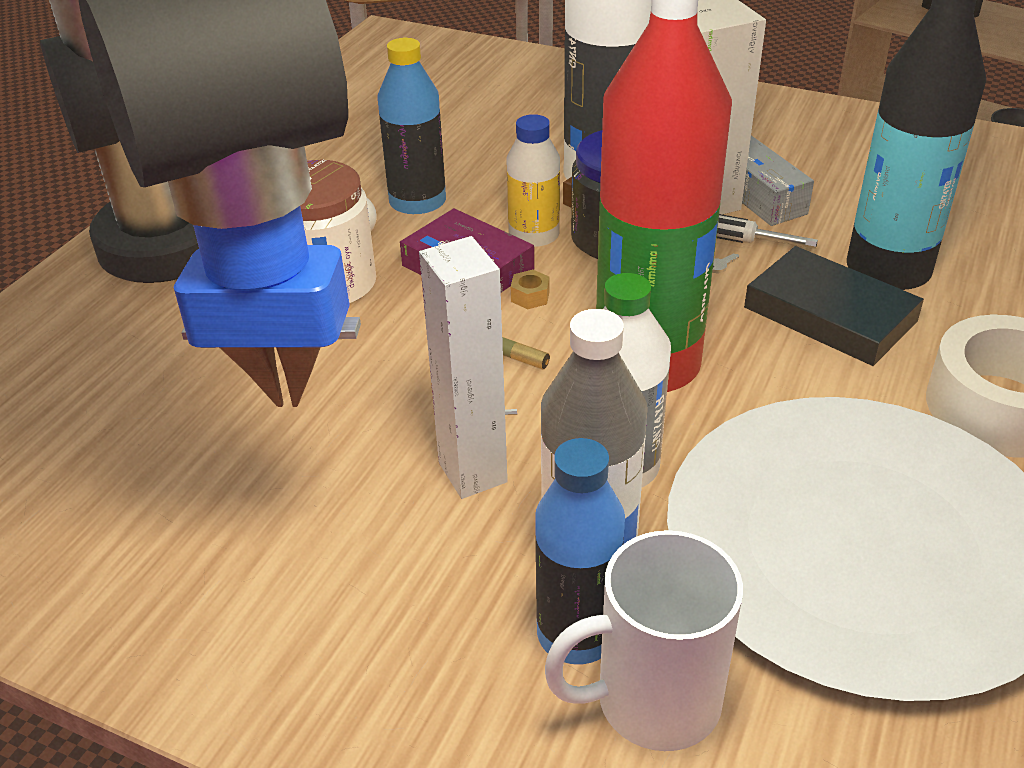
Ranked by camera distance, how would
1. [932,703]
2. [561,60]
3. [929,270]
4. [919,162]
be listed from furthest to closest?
[561,60] → [929,270] → [919,162] → [932,703]

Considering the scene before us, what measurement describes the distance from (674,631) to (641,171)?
1.006ft

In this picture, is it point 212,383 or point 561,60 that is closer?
point 212,383

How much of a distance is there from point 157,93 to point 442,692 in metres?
0.385

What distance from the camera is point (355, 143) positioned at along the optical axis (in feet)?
3.929

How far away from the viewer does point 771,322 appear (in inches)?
37.20

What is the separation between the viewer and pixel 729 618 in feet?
1.907

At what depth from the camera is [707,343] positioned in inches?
36.44

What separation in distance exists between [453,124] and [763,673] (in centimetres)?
75.0

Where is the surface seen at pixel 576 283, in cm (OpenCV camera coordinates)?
(5.8, -9.1, 99.4)

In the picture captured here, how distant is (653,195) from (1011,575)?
346 millimetres

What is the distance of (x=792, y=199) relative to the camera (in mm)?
1047

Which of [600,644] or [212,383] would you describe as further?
[212,383]

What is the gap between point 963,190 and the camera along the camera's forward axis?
43.20 inches

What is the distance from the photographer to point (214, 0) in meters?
0.508

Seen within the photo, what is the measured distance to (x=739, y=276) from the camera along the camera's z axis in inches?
39.23

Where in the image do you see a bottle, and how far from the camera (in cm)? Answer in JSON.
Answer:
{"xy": [575, 544], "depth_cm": 61.7}

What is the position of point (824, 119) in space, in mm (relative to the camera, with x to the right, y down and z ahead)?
(344, -291, 1214)
